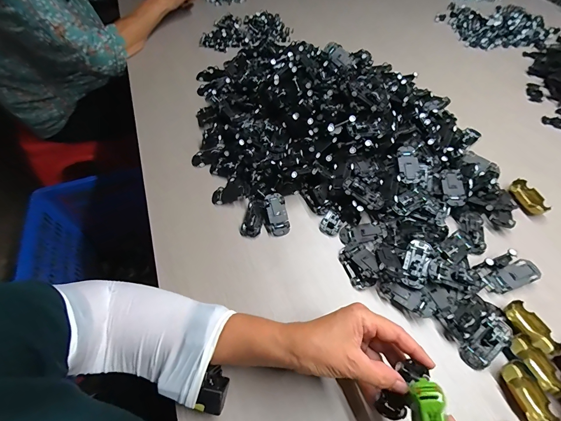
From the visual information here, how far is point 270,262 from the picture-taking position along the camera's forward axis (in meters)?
0.43

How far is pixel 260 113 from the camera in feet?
1.73

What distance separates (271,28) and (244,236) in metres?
0.62

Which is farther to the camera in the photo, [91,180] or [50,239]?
[50,239]

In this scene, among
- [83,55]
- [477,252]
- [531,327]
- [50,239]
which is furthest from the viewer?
[50,239]

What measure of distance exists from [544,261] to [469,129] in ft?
0.87

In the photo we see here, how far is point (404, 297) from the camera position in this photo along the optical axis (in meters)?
0.38

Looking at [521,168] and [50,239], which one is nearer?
[521,168]

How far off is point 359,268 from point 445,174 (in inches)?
8.45

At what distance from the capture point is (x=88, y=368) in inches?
11.91

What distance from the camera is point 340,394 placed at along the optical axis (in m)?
0.33

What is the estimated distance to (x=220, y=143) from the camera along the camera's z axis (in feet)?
1.80

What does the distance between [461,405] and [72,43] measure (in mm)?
1058

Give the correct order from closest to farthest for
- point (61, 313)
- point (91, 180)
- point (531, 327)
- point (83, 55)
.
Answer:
1. point (61, 313)
2. point (531, 327)
3. point (83, 55)
4. point (91, 180)

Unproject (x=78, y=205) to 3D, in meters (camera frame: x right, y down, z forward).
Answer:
(-0.742, -0.016, 1.070)

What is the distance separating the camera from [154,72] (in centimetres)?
95.3

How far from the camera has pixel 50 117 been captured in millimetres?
919

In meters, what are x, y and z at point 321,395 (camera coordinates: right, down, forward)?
(0.045, 0.207, 0.326)

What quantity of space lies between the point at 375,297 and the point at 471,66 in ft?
2.08

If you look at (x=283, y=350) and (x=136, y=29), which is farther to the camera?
(x=136, y=29)

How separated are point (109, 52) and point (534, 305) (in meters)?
1.03

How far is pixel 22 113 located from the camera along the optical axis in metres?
0.91

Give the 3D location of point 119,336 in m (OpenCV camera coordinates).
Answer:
(-0.174, 0.136, 0.313)
